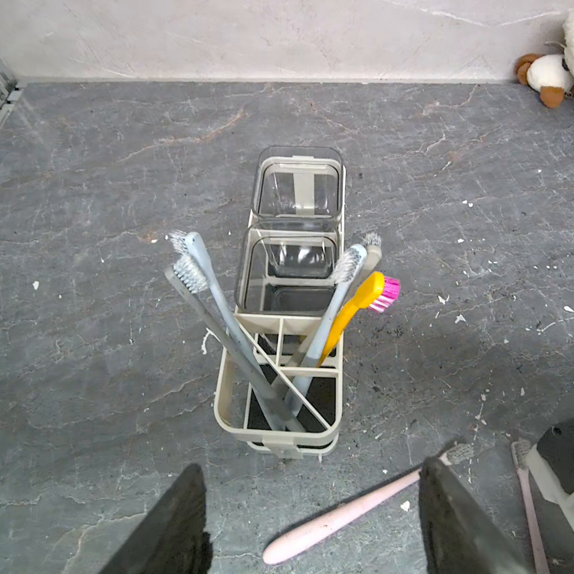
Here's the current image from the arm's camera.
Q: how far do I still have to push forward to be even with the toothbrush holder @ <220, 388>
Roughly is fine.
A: Roughly 12 cm
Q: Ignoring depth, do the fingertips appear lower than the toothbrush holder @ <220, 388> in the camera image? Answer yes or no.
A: Yes
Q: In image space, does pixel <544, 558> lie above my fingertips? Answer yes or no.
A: No
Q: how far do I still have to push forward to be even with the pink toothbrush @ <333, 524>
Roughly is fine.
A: Roughly 11 cm
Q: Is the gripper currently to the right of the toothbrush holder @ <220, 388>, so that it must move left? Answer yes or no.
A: Yes
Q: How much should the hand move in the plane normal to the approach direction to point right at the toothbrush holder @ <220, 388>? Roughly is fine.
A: Left by 6 cm, then down by 8 cm
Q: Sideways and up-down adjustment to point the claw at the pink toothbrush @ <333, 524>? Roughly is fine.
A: Right by 2 cm, then down by 20 cm
